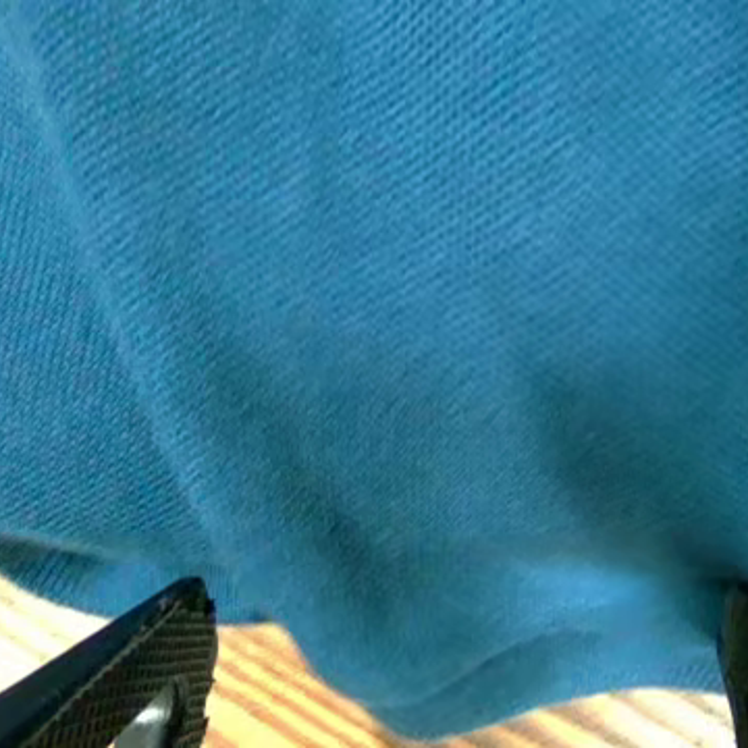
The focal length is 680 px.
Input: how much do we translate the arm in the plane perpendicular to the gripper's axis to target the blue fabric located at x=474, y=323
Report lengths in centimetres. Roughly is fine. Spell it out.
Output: Zero centimetres to the right / four centimetres up
